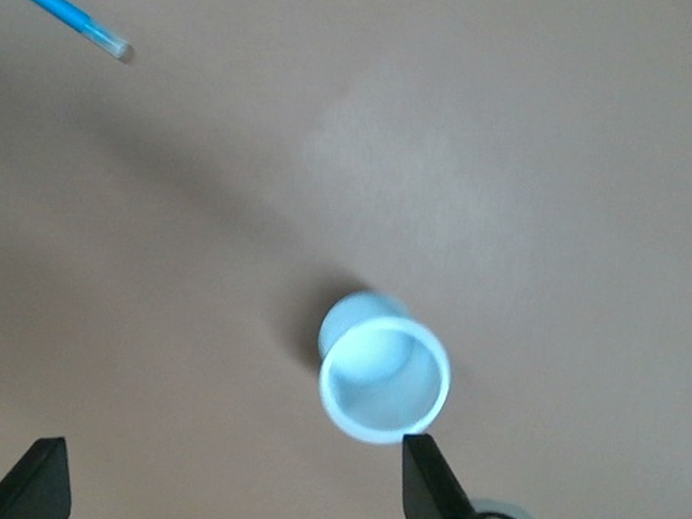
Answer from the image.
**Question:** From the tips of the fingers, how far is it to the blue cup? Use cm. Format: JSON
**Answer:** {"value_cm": 34.7}

